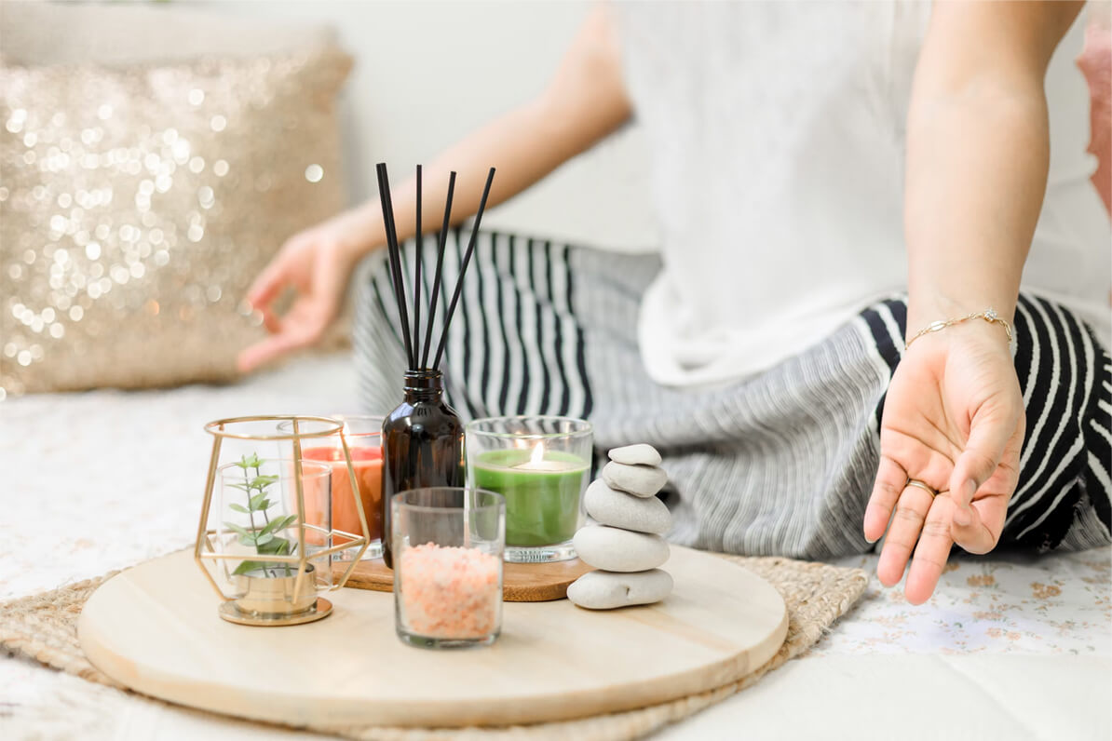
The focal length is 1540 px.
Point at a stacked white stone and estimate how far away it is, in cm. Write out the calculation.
Pixel: (624, 533)
Edges: (613, 608), (637, 444)
Apparent size = sqrt((637 - 613)**2 + (608 - 444)**2) = 166 px
Physical size ~ 9.8 cm
Distance = focal length * physical size / apparent size = 1540 * 9.8 / 166 = 90.9 cm
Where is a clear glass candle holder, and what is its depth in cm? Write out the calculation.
Pixel: (447, 566)
Edges: (447, 648), (448, 487)
Apparent size = sqrt((448 - 447)**2 + (648 - 487)**2) = 161 px
Physical size ~ 8.7 cm
Distance = focal length * physical size / apparent size = 1540 * 8.7 / 161 = 83.2 cm
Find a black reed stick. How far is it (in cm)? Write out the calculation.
Pixel: (395, 258)
Edges: (379, 162), (411, 367)
Apparent size = sqrt((411 - 379)**2 + (367 - 162)**2) = 207 px
Physical size ~ 12.3 cm
Distance = focal length * physical size / apparent size = 1540 * 12.3 / 207 = 91.5 cm
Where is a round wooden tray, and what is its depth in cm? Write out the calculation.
Pixel: (428, 685)
Edges: (89, 658), (779, 647)
Apparent size = sqrt((779 - 89)**2 + (658 - 647)**2) = 690 px
Physical size ~ 36.9 cm
Distance = focal length * physical size / apparent size = 1540 * 36.9 / 690 = 82.4 cm
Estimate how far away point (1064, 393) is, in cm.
107.7
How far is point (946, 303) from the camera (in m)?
0.99
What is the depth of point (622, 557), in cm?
89.9
